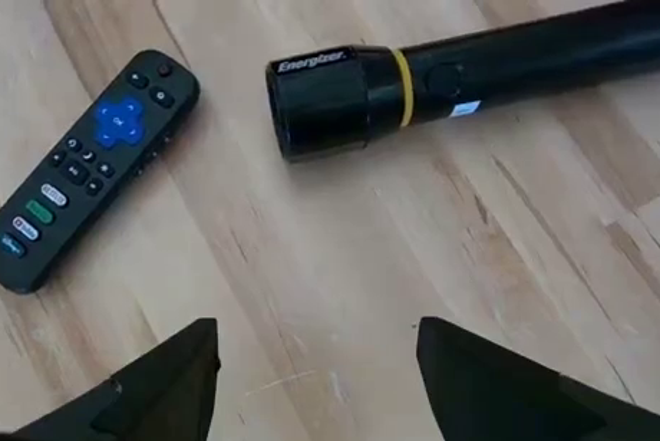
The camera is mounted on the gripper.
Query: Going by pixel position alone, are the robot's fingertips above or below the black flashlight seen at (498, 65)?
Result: below
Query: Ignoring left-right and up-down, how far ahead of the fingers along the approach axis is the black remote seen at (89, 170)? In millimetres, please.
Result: ~131 millimetres
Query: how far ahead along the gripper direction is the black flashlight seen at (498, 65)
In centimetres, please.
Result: ~13.4 centimetres
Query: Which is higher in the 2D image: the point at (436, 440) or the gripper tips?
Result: the gripper tips
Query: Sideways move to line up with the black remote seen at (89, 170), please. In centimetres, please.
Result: 10.4 centimetres to the left
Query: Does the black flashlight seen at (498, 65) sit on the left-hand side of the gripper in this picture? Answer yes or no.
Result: no
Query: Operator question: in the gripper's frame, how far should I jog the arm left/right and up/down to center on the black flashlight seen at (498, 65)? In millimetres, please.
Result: 89 millimetres to the right, then 65 millimetres up
